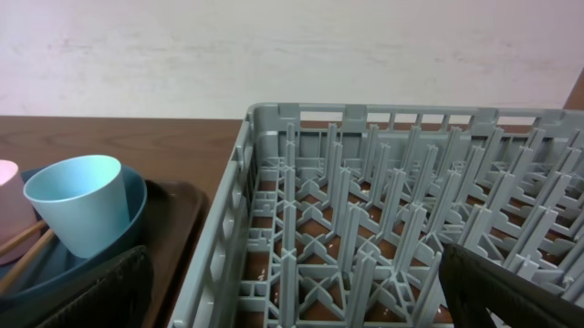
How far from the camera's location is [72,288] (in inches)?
2.59

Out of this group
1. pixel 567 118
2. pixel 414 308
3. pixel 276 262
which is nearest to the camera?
pixel 414 308

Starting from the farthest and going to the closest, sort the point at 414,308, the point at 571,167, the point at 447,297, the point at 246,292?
the point at 571,167 → the point at 246,292 → the point at 414,308 → the point at 447,297

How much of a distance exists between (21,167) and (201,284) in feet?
1.488

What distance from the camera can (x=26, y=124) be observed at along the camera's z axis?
58.0 cm

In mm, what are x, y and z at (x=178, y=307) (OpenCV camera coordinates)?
(-58, 75, 153)

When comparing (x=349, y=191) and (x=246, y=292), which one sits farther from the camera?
(x=349, y=191)

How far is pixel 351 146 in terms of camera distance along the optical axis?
1.432ft

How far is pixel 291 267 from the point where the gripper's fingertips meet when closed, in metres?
0.105

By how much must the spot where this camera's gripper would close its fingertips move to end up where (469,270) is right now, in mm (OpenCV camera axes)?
(49, -5, -15)

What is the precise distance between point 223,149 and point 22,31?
0.432m

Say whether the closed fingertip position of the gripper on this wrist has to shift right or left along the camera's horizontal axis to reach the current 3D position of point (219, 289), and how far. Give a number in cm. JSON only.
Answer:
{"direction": "left", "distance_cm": 4.9}

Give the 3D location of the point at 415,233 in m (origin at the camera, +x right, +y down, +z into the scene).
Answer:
(0.106, 0.060, 0.248)

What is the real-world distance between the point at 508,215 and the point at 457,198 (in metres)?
0.064

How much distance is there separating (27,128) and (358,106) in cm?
62.2

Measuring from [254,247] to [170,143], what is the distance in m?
0.305

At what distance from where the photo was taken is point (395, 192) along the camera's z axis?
30.5 cm

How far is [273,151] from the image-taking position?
44.2cm

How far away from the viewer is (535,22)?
51.3 centimetres

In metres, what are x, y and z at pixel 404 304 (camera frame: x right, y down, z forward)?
(0.096, 0.118, 0.244)

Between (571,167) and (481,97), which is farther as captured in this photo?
(481,97)

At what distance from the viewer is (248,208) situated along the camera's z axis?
1.084 feet

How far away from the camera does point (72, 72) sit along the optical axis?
570 mm

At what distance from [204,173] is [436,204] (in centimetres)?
31.2

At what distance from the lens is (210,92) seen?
58.8 centimetres

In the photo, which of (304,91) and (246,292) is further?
(304,91)

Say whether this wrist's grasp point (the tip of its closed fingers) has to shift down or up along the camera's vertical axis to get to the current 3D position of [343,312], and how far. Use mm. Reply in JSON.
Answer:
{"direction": "down", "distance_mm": 87}
